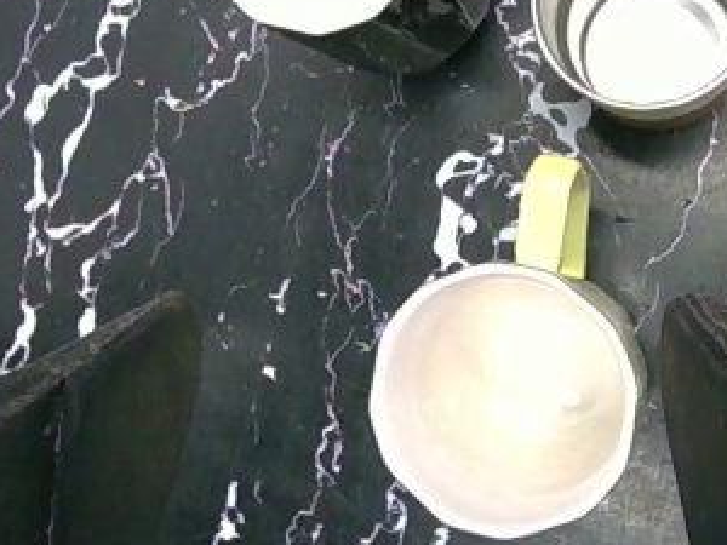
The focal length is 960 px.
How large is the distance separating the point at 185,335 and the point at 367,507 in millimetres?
293

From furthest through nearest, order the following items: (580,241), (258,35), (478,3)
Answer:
(258,35), (478,3), (580,241)

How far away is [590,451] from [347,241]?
16.9cm

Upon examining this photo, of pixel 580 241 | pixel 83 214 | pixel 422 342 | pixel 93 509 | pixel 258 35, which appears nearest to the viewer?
pixel 93 509

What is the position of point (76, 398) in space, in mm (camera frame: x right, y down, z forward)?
(-30, 13, 106)

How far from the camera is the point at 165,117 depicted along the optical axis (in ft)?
1.51

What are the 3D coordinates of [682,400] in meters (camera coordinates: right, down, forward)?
(0.046, 0.018, 0.133)

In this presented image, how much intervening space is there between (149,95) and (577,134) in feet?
0.67

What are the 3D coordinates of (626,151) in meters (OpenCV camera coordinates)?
(0.109, -0.050, 0.383)

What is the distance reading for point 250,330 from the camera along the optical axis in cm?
44.4

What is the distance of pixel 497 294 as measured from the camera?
0.30 metres

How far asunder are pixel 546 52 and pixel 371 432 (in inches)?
7.51

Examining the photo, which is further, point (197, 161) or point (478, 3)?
point (197, 161)

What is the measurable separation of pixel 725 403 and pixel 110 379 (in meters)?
0.07

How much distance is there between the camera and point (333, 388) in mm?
429

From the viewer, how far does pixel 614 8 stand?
1.249 ft

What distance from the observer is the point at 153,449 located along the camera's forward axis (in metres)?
0.13

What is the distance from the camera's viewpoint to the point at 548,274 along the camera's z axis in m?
0.28

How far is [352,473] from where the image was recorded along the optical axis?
426 millimetres

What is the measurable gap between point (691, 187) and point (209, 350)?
22.7cm

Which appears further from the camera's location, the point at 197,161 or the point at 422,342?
the point at 197,161

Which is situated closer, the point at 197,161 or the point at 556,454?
the point at 556,454

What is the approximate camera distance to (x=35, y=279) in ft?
1.59
